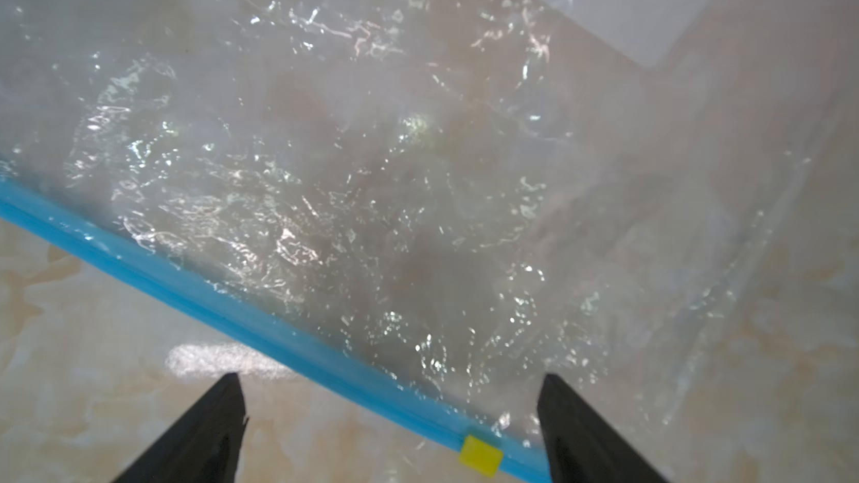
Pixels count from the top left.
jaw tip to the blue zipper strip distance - 9.6 centimetres
